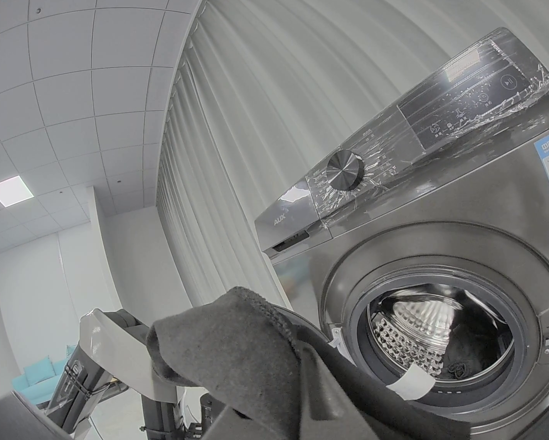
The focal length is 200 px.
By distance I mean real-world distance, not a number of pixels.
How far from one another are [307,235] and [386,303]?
1.555 feet

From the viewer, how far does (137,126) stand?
2.400 m

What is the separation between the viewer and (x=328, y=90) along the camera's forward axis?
2.419ft

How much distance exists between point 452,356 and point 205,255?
2.236 meters

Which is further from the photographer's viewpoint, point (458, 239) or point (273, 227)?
point (273, 227)

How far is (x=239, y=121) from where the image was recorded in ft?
3.884

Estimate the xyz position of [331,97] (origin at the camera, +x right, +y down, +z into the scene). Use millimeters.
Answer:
(226, -502, 734)

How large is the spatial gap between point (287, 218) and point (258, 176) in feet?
2.508

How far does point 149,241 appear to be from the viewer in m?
3.744

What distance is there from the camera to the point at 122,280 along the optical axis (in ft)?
10.344

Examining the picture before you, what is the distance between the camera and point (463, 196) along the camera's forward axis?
6.89 inches

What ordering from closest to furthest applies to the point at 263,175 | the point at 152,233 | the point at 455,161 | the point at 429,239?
the point at 455,161, the point at 429,239, the point at 263,175, the point at 152,233

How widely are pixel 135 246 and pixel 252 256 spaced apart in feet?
11.452

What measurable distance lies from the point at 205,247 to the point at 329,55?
198.2cm

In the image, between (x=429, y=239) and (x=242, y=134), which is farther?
(x=242, y=134)

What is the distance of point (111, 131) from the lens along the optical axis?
218.0cm

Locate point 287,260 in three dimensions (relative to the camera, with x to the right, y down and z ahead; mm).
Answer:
(30, 92, 447)

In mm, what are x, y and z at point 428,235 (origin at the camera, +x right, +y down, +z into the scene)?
(203, 17, 223)

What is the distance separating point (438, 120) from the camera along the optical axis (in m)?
0.176

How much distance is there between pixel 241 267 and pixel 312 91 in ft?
4.117

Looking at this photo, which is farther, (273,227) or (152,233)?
(152,233)

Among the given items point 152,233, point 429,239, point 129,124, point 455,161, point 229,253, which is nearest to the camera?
point 455,161

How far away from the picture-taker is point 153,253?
3.670 m
